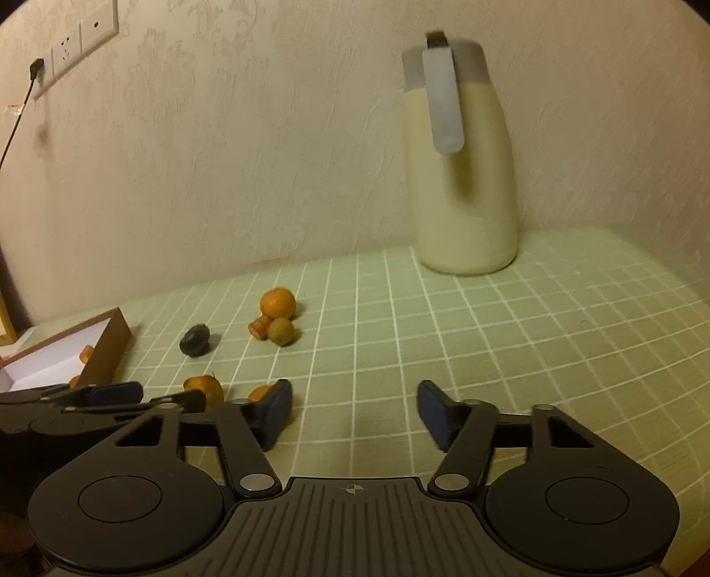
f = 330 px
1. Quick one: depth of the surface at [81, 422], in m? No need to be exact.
Close to 0.11 m.
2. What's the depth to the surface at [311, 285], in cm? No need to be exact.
I'd estimate 41 cm.
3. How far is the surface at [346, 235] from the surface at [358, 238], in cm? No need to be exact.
Approximately 2 cm.
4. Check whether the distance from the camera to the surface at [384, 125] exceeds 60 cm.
no
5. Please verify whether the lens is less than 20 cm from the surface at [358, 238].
no
